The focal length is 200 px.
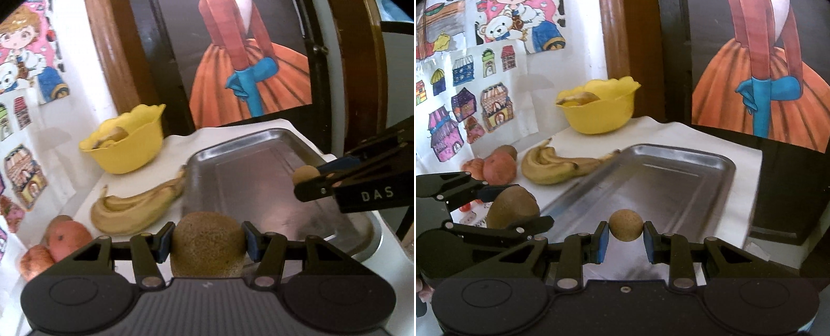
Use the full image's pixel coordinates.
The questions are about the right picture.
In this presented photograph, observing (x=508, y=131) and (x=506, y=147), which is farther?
(x=508, y=131)

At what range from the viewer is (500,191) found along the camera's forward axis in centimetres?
18.1

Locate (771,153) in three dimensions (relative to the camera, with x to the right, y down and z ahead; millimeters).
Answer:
(577, -64, 614)

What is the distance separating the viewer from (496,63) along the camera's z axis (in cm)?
34.0

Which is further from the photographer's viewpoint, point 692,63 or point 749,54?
point 692,63

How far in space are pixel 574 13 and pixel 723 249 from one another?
655 millimetres

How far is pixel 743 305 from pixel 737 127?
29.35 inches

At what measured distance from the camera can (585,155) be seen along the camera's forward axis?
1.305ft

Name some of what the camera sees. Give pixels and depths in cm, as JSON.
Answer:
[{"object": "small round fruit", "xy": [626, 228], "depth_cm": 13.6}]

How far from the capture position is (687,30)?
540 mm

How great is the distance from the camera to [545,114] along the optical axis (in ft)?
1.630

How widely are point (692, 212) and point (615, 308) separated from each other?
0.669 feet

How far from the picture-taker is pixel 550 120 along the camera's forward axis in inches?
20.27

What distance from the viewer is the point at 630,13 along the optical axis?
0.438 meters

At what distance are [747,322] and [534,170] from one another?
1.086 feet

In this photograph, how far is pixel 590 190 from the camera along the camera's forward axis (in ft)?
0.973

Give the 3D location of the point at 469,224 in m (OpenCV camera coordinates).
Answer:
(-0.255, 0.090, 0.245)

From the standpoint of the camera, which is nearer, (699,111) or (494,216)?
(494,216)
